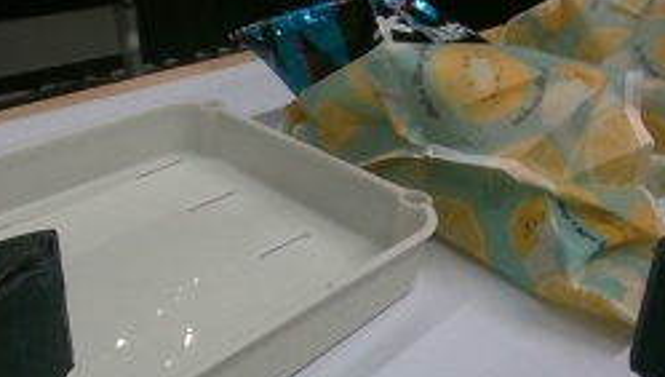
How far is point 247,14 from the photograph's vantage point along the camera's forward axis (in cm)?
205.3

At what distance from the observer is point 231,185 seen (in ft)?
1.18

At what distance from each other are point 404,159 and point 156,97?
27.7 centimetres

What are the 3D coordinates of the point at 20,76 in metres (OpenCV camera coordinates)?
(-0.986, -0.354, 1.795)

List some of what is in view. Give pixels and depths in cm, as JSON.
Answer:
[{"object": "crumpled cloth bag", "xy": [556, 127], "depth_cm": 28.8}, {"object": "empty white tray", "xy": [132, 247], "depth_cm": 30.1}]

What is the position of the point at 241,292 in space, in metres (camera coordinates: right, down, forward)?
(-0.044, 0.050, 0.275)

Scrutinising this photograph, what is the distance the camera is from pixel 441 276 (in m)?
0.30

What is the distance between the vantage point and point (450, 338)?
259mm

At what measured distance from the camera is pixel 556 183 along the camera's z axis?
0.913 ft

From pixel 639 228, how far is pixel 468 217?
7.6 centimetres

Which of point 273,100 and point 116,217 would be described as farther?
point 273,100

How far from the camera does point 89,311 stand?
0.26m

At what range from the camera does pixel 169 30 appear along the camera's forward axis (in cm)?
206.3

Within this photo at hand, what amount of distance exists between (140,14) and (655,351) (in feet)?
6.87

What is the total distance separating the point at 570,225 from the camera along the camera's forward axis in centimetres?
26.7

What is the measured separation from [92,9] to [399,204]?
5.711ft

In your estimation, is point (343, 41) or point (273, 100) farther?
point (273, 100)

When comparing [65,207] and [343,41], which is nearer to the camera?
[65,207]
